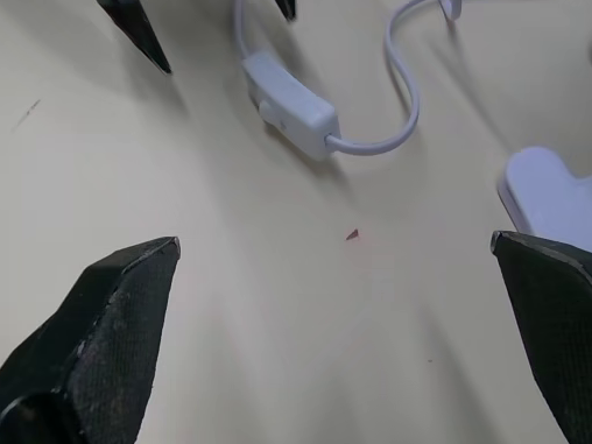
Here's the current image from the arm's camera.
Query: Estimate the camera's range to the switch at 288,106. In metres, please.
Result: 0.191
Query: camera to the spot at pixel 360,9 distance pls
In metres, please.
Result: 0.263
Query: The spot at pixel 307,246 — depth? In metres, please.
Result: 0.191
Query: quick q: the spot at pixel 432,411 under 0.11 m from the cam?
Result: No
Query: Not the pixel distance, the real one: how far is the switch at 288,106 from the spot at pixel 360,9? In metres, please.
Result: 0.112
Query: Which sits closer to the camera, the spot at pixel 438,152 or the spot at pixel 223,216, in this frame?
Result: spot at pixel 223,216
Query: Okay, the spot at pixel 215,321 versus the spot at pixel 502,187: which one's closer to the camera?
Result: spot at pixel 215,321
